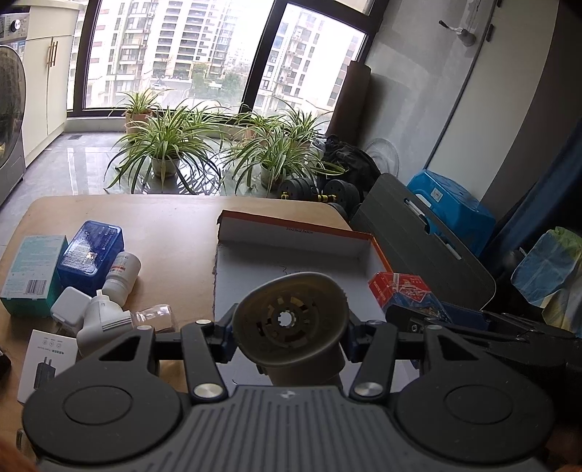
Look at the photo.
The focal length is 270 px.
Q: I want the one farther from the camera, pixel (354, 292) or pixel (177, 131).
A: pixel (177, 131)
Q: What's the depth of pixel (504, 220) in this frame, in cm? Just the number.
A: 75.6
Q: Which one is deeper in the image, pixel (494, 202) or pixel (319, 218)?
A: pixel (494, 202)
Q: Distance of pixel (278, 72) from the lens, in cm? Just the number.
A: 154.6
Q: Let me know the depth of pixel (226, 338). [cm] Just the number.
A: 10.7
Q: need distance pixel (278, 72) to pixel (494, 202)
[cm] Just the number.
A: 150.9
